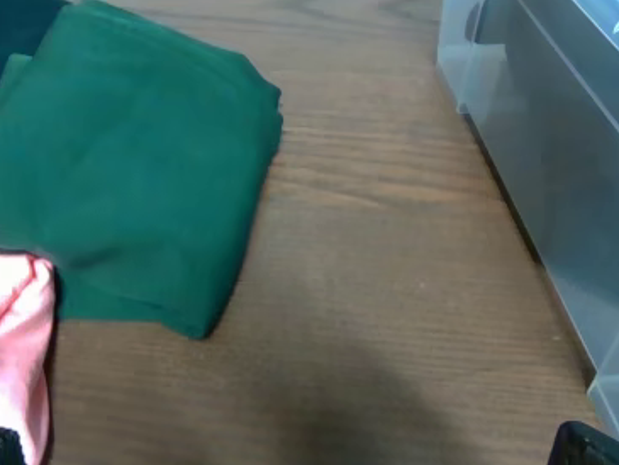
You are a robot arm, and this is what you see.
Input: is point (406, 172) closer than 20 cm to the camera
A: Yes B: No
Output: B
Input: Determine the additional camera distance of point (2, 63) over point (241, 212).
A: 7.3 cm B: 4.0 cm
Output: A
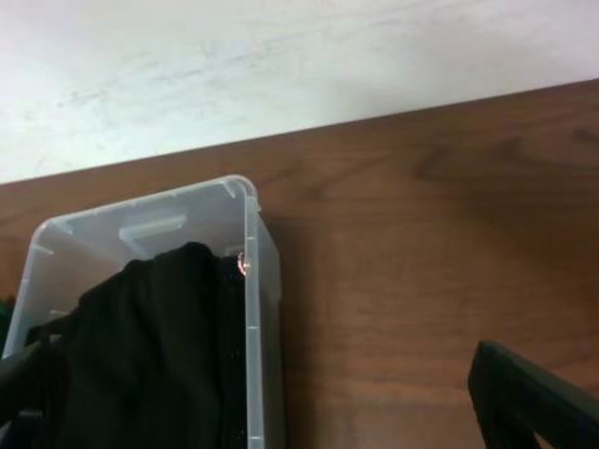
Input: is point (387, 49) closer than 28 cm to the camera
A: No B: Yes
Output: A
